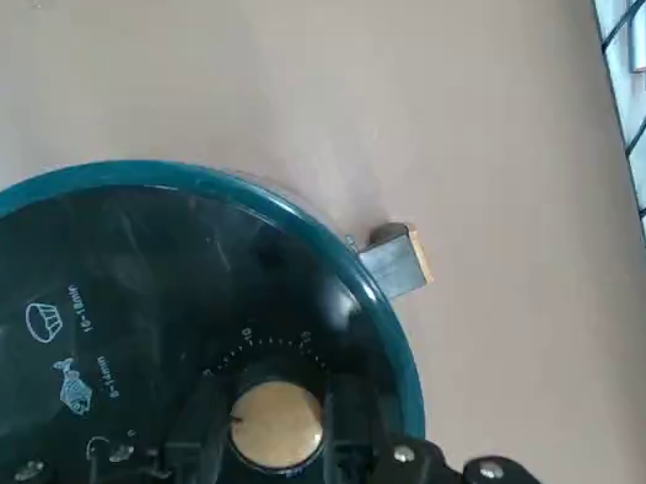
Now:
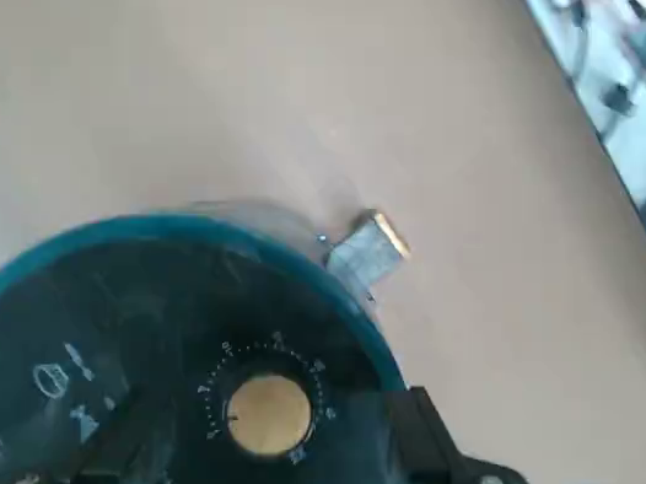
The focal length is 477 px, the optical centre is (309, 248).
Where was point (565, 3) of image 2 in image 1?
[644, 67]
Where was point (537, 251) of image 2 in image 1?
[549, 308]
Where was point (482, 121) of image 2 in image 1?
[530, 163]
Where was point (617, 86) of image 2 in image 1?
out of view
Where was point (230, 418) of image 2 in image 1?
[234, 418]
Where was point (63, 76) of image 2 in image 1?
[117, 2]
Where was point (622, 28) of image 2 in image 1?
out of view
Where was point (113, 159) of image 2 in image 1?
[147, 101]
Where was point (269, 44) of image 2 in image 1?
[338, 28]
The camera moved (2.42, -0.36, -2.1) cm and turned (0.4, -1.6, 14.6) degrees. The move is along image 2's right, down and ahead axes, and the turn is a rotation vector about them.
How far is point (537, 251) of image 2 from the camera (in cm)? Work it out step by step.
Match in image 1: (549, 308)
Lens distortion: small
Corrected for the turn = (549, 308) rotated by (-0.4, 1.6, -14.6) degrees = (574, 247)
Parallax in x = 574 - 537 = 37 px
Pixels from centre = 574 - 309 = 265 px
Depth = (focal length × move right - pixels from centre × move ahead) / parallax = (477 × 2.42 - 265 × (-2.1)) / 37 = (1154.34 - (-556.5)) / 37 = 1710.84 / 37 = 46.2 cm
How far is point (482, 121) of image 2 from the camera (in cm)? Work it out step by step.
Match in image 1: (530, 163)
Lens distortion: small
Corrected for the turn = (530, 163) rotated by (-0.4, 1.6, -14.6) degrees = (517, 110)
Parallax in x = 517 - 482 = 35 px
Pixels from centre = 517 - 309 = 208 px
Depth = (focal length × move right - pixels from centre × move ahead) / parallax = (477 × 2.42 - 208 × (-2.1)) / 35 = (1154.34 - (-436.8)) / 35 = 1591.14 / 35 = 45.5 cm
